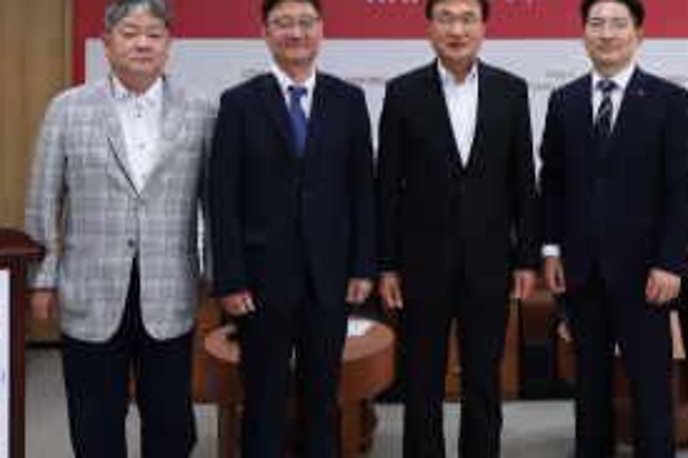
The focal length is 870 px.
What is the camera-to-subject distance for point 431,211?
278cm

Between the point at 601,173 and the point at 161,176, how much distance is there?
54.7 inches

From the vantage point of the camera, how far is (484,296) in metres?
2.82

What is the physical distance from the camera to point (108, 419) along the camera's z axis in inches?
112

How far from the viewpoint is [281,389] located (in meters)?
2.92

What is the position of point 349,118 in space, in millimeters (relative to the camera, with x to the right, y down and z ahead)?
(18, -361, 2813)

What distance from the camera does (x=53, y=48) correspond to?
223 inches

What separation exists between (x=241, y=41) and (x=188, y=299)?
3180 mm

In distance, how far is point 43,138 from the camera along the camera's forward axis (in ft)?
8.95

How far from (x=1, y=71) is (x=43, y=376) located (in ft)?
6.46

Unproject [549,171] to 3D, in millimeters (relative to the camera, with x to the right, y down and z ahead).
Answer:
(709, -201, 2971)

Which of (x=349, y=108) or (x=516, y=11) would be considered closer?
(x=349, y=108)

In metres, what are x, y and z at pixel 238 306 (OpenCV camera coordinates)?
(-0.33, 0.24, 2.79)

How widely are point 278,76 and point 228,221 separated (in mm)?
500

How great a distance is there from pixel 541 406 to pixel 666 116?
7.69 ft

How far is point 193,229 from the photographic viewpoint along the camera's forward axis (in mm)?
2860

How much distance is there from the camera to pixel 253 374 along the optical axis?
2925mm

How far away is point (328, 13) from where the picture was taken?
564cm

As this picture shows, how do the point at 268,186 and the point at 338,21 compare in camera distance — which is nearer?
the point at 268,186

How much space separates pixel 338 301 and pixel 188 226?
0.54 meters
